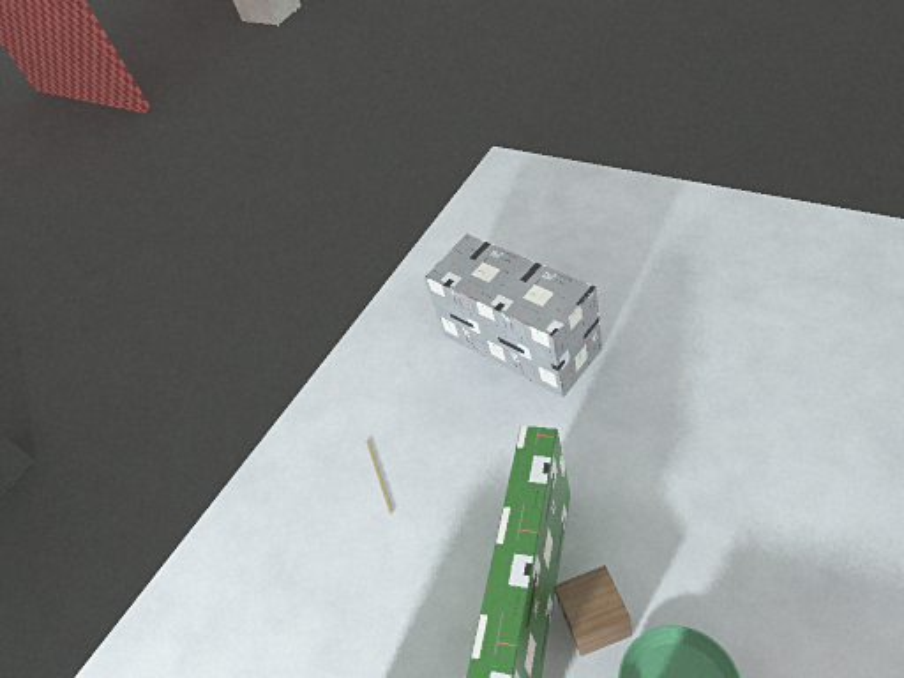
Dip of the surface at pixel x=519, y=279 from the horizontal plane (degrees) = 0
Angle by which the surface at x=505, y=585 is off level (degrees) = 0
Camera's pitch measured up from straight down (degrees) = 41
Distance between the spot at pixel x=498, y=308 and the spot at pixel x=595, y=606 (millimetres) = 252
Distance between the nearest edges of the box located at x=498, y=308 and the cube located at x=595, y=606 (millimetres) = 173
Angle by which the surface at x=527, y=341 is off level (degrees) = 90
